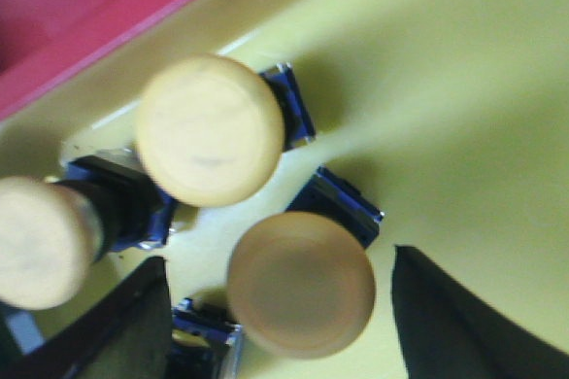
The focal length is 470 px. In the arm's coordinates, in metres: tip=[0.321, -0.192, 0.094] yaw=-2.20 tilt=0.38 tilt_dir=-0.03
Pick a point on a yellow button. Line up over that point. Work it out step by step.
Yellow button: pixel (300, 273)
Going straight down, the gripper lands at: (290, 280)
Gap right in the picture ≈ 0.003 m
Gap up in the picture ≈ 0.002 m
Picture right, in the arm's axes = (cos(yaw), sin(yaw)) = (cos(-2.20), sin(-2.20)) = (-0.589, -0.808)
Picture up, in the arm's axes = (-sin(yaw), cos(yaw)) = (0.808, -0.589)
Move = gap right * picture right + gap up * picture up = 0.003 * (-0.589, -0.808) + 0.002 * (0.808, -0.589) = (0.000, -0.004) m
Goal = tip + move = (0.321, -0.192) + (0.000, -0.004) = (0.321, -0.196) m
Length of the move = sqrt(0.000^2 + (-0.004)^2) = 0.004 m
Lined up already (within 0.02 m)? 0.004 < 0.02, so yes
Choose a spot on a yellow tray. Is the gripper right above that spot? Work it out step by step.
Yellow tray: pixel (438, 51)
Going straight down, the gripper lands at: (290, 280)
Gap right in the picture ≈ 0.046 m
Gap up in the picture ≈ 0.067 m
Picture right, in the arm's axes = (cos(yaw), sin(yaw)) = (cos(-2.20), sin(-2.20)) = (-0.589, -0.808)
Picture up, in the arm's axes = (-sin(yaw), cos(yaw)) = (0.808, -0.589)
Move = gap right * picture right + gap up * picture up = 0.046 * (-0.589, -0.808) + 0.067 * (0.808, -0.589) = (0.027, -0.077) m
Goal = tip + move = (0.321, -0.192) + (0.027, -0.077) = (0.348, -0.269) m
Length of the move = sqrt(0.027^2 + (-0.077)^2) = 0.082 m
Lined up (within 0.02 m)? 0.082 >= 0.02, so no
